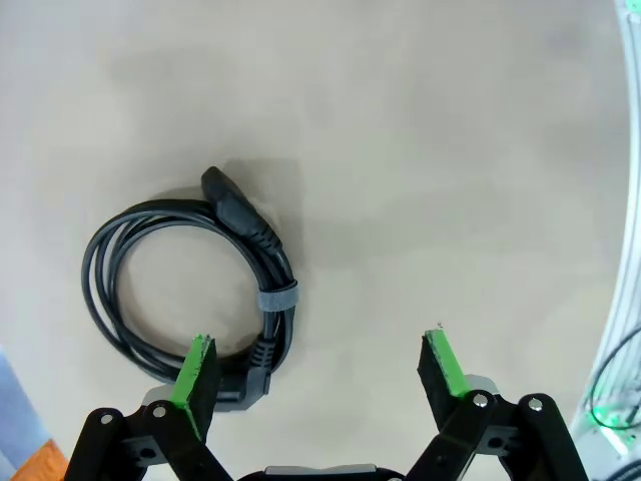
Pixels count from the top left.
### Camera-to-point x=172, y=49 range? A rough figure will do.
19 cm

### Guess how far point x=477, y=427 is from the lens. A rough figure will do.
8 cm

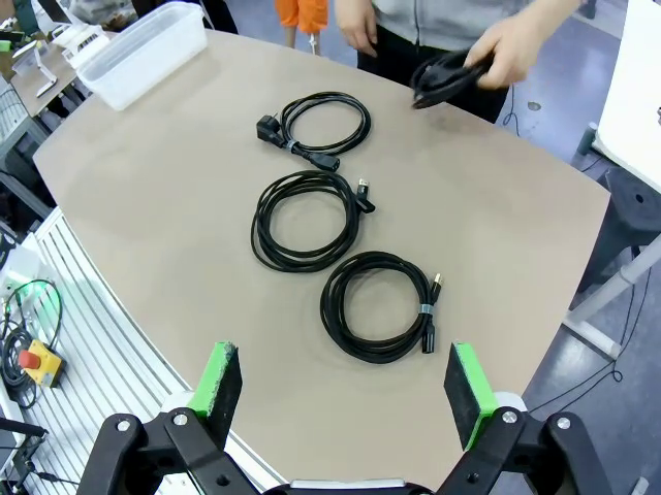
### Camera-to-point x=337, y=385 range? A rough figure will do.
42 cm

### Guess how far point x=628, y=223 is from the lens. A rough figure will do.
92 cm

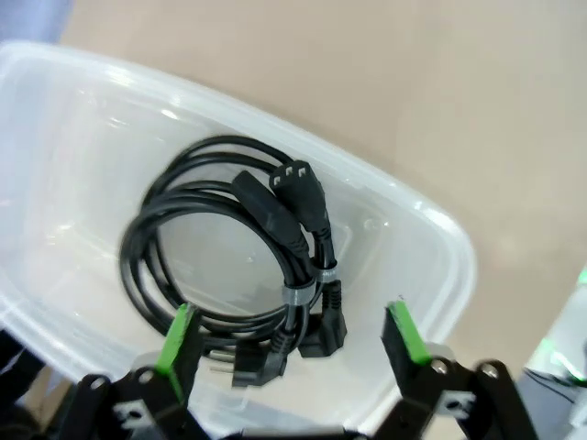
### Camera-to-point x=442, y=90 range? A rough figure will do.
23 cm

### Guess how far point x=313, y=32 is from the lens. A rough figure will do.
23 cm

